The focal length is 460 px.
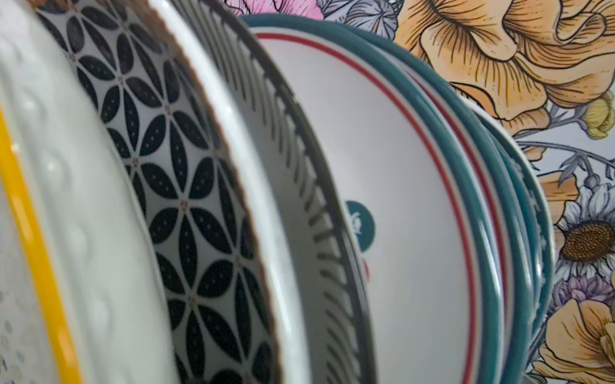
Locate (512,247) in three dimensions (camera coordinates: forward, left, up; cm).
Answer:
(18.7, -6.4, -1.6)

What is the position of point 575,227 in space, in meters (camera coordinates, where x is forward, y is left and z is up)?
(0.637, -0.280, -0.031)

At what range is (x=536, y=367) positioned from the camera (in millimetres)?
739

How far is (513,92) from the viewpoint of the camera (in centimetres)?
54.4

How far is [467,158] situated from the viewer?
0.176 m

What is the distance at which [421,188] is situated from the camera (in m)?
0.173

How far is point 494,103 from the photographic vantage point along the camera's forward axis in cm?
54.7

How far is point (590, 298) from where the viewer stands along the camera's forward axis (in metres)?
0.693

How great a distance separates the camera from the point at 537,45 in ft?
1.722

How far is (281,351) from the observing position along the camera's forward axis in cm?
8.0

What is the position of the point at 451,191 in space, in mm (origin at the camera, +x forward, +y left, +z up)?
(173, -43, 1)

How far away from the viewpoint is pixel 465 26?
1.645 ft
